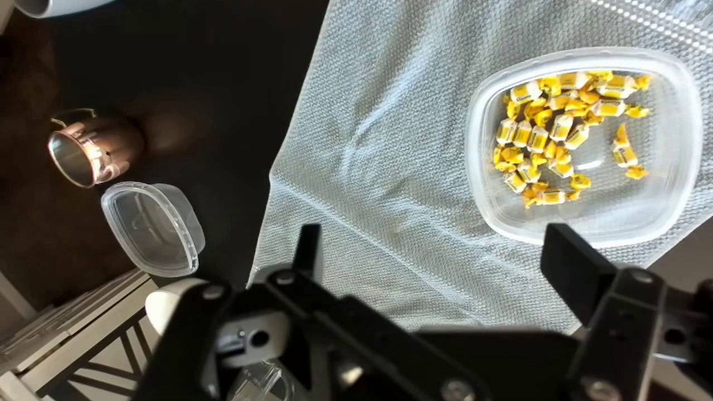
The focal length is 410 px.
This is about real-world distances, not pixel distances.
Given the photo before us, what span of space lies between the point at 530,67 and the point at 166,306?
671 millimetres

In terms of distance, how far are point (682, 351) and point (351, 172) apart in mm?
416

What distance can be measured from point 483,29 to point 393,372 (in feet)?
1.20

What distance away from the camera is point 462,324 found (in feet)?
1.82

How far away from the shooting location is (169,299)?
2.302 ft

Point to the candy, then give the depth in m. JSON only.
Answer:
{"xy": [537, 137], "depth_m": 0.384}

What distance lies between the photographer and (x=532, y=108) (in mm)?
383

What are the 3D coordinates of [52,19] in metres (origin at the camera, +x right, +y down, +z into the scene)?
(-0.456, -0.271, 0.608)

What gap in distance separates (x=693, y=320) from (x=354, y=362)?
0.10 meters

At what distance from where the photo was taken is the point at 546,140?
39.0 cm

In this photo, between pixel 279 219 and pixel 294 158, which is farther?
pixel 279 219

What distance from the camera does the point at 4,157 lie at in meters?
2.67

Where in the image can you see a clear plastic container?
(657, 191)

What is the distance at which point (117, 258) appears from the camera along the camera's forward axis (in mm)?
2666

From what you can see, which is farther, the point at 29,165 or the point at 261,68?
the point at 29,165

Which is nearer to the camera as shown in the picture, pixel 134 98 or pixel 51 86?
pixel 134 98

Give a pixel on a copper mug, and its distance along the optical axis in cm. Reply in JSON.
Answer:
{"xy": [117, 147], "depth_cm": 61.3}

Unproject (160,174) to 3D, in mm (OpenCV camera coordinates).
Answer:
(-327, -45, 672)

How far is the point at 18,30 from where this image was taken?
2.04 m

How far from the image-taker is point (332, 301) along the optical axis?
0.10 metres
